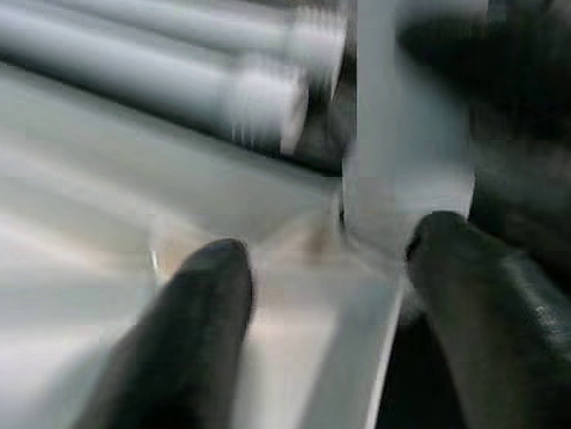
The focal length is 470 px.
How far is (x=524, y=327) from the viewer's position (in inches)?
2.48

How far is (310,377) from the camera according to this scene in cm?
13.5

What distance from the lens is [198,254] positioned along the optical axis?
0.286 ft

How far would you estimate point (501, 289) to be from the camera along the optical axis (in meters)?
0.068

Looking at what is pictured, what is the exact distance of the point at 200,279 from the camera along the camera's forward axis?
7.8cm

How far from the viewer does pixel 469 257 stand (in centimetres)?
7.8

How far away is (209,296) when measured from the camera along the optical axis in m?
0.074

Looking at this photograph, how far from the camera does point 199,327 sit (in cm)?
6.8

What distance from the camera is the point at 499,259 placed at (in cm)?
7.3
